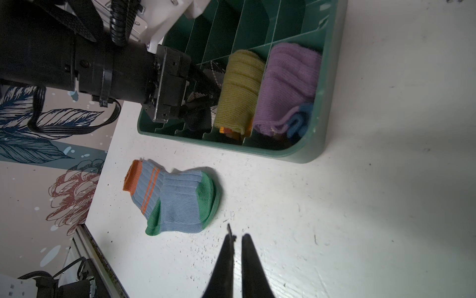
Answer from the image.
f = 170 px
to point at the olive roll how must the gripper move in left right and up down
Answer in metres. Use signs: + is right and up. +0.006, +0.059
Robot, how far are your fingertips from the blue sock, in metres? 0.239
